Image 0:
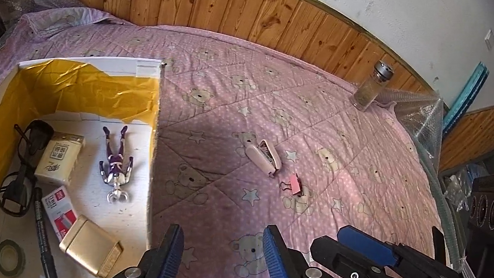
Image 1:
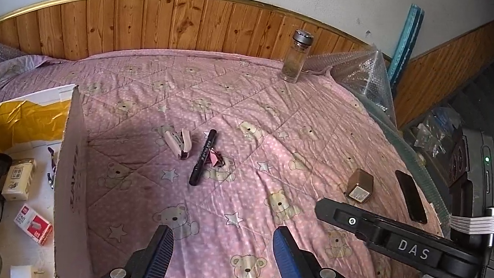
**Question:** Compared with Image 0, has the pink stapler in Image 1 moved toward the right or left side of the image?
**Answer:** Left

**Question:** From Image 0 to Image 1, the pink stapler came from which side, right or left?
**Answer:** Right

